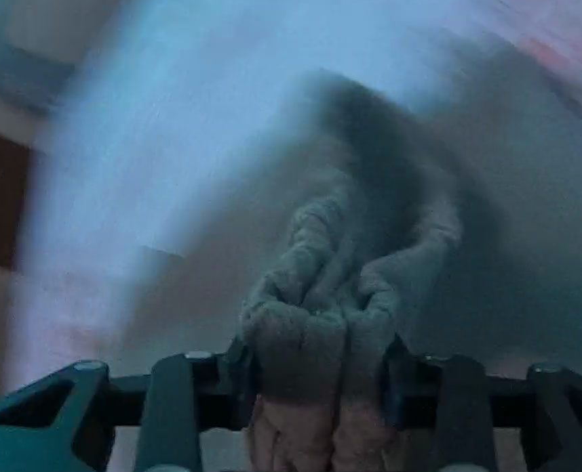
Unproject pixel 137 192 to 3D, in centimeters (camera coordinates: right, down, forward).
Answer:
(-18.3, -5.0, 58.2)

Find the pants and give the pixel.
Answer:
(323, 317)

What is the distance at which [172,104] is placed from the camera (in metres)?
0.586

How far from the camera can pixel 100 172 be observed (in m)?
0.785

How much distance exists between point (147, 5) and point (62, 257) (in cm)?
61.3

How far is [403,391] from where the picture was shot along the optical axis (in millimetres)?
95

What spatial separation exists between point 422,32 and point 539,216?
153 mm

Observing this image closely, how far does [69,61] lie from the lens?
1.706m

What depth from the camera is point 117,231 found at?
0.597m

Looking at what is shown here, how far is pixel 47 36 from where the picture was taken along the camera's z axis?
1614mm

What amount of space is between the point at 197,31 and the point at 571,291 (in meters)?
0.595

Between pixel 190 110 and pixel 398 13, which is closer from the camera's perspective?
pixel 398 13

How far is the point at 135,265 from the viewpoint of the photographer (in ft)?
1.673

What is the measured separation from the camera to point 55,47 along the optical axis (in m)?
1.650

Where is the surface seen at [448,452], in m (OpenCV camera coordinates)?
(0.021, 0.030, 0.064)

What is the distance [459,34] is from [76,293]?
2.043 ft

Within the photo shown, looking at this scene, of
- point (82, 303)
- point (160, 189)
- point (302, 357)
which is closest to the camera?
point (302, 357)

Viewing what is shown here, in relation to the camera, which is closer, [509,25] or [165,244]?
[509,25]
